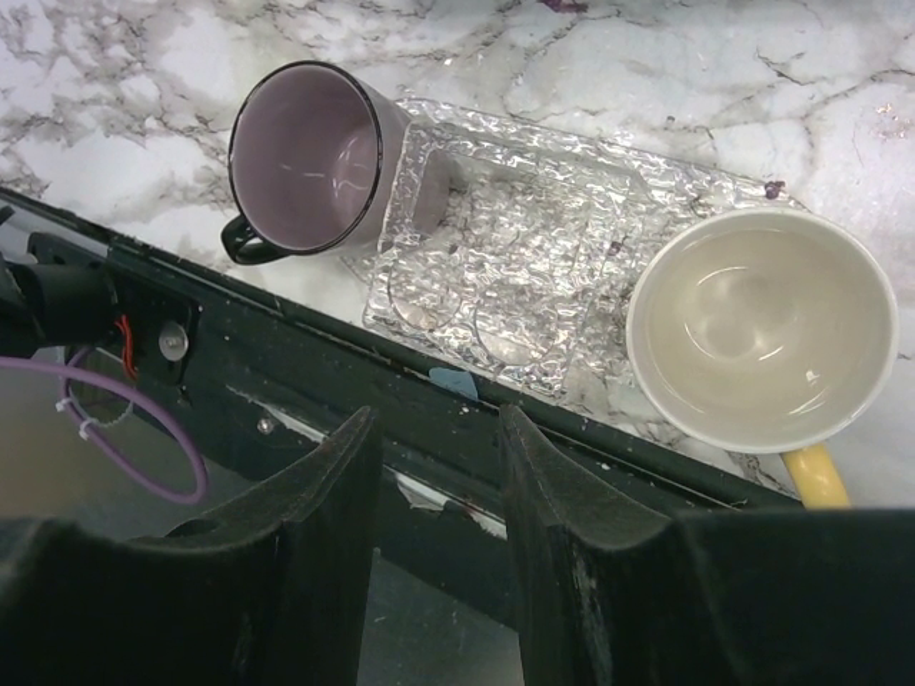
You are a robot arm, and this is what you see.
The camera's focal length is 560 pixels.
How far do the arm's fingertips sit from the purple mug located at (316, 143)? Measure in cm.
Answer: I'd put it at 22.9 centimeters.
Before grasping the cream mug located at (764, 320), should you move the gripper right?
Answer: yes
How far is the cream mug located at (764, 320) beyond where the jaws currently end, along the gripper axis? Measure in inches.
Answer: Roughly 4.0 inches.
